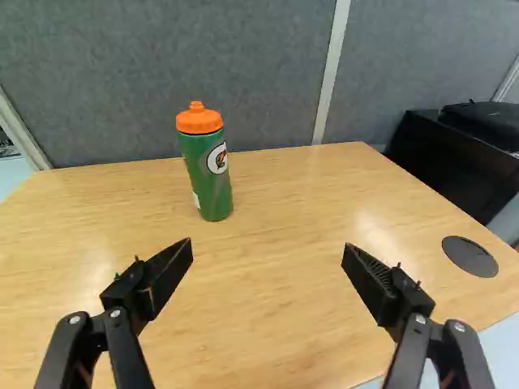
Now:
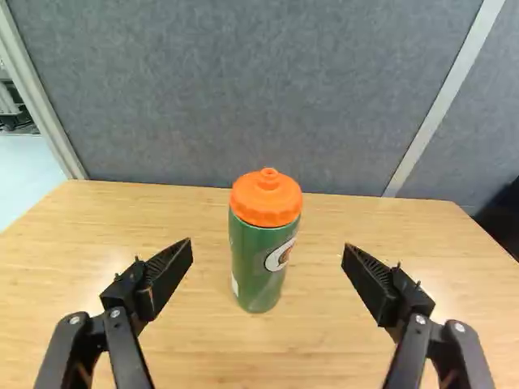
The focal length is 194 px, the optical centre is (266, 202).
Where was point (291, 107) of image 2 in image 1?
[221, 79]
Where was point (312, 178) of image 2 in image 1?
[254, 138]
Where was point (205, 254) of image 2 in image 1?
[173, 198]
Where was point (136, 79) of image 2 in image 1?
[86, 69]
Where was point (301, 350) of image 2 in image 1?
[250, 233]
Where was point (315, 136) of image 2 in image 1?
[246, 101]
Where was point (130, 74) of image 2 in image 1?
[80, 66]
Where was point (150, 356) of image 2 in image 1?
[144, 255]
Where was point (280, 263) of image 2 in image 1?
[219, 166]
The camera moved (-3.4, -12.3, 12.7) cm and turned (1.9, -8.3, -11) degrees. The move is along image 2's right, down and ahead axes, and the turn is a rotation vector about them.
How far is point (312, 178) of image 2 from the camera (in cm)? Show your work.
Match in image 1: (254, 138)
Lens distortion: small
With the camera's turn undone = (254, 138) rotated by (-1.9, 8.3, 11) degrees = (294, 146)
Disparity in y = 146 - 178 = -32 px
Pixels from centre = 146 - 202 = -56 px
Depth = (focal length * move down - pixels from centre * move ahead) / disparity = (194 * (-12.3) - (-56) * 12.7) / (-32) = (-2386.2 - (-711.2)) / (-32) = -1675 / (-32) = 52.3 cm
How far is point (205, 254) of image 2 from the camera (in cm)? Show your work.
Match in image 1: (173, 198)
Lens distortion: small
With the camera's turn undone = (173, 198) rotated by (-1.9, 8.3, 11) degrees = (207, 190)
Disparity in y = 190 - 254 = -64 px
Pixels from centre = 190 - 202 = -12 px
Depth = (focal length * move down - pixels from centre * move ahead) / disparity = (194 * (-12.3) - (-12) * 12.7) / (-64) = (-2386.2 - (-152.4)) / (-64) = -2233.8 / (-64) = 34.9 cm
